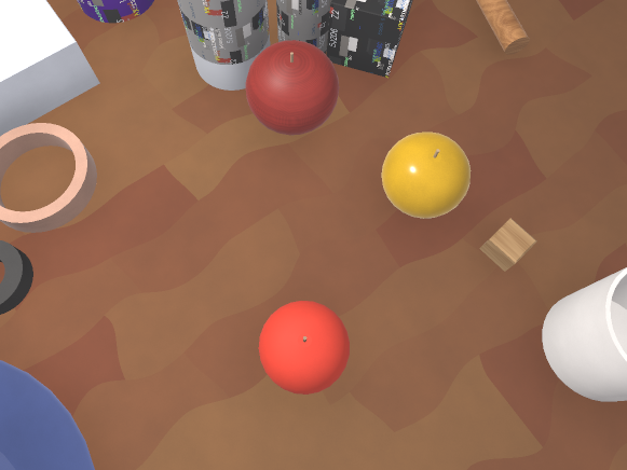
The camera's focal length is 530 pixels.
estimated depth of the point at <4, 50> (meters): 0.44
Euclidean distance the block @ <508, 245> to the point at <544, 372> (meters): 0.10
more distant: the point at <607, 359> or the point at <358, 220>: point at <358, 220>
